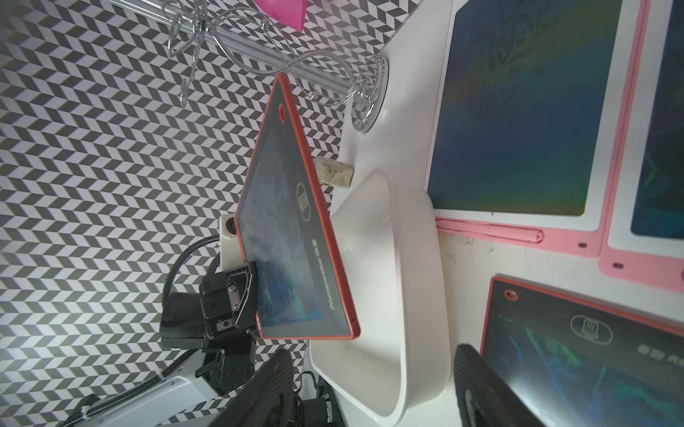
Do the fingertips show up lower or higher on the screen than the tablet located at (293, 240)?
lower
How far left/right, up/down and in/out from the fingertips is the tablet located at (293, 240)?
left by 3.9 cm, up by 0.9 cm, forward by 6.7 cm
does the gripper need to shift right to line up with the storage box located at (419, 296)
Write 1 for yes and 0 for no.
1
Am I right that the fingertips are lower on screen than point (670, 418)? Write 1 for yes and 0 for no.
0
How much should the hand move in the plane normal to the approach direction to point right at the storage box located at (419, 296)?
right by 5.9 cm, down by 6.8 cm
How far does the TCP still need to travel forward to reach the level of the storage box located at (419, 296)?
10.5 cm
